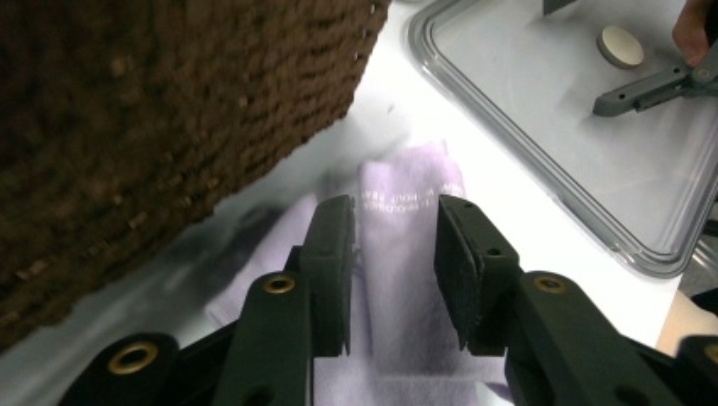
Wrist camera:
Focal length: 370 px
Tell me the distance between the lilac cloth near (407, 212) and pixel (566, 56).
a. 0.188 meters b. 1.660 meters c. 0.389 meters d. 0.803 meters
a. 0.188 meters
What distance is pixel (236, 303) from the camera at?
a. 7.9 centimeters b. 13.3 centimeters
b. 13.3 centimeters
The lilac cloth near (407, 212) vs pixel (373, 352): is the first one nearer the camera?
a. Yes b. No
b. No
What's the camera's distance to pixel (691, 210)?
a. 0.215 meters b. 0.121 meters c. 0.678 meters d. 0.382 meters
a. 0.215 meters
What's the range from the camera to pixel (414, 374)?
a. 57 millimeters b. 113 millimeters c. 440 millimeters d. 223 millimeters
b. 113 millimeters
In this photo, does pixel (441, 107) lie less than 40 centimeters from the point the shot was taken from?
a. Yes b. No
a. Yes
